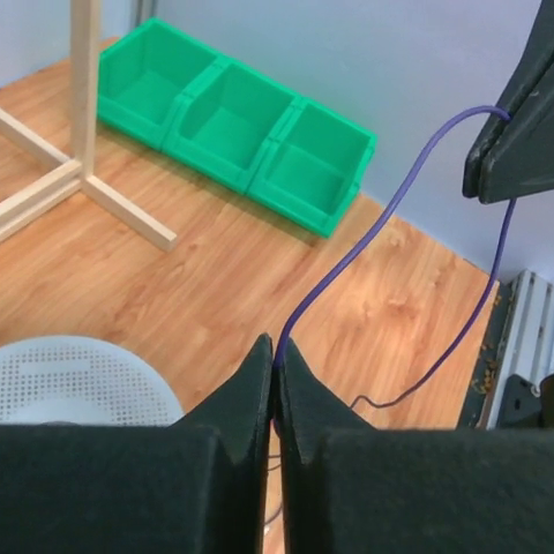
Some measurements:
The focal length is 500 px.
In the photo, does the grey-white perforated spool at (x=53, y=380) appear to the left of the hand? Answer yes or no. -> Yes.
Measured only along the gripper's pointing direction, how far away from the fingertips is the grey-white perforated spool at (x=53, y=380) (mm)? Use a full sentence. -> The fingertips would draw even with the grey-white perforated spool at (x=53, y=380) after a forward move of 107 millimeters.
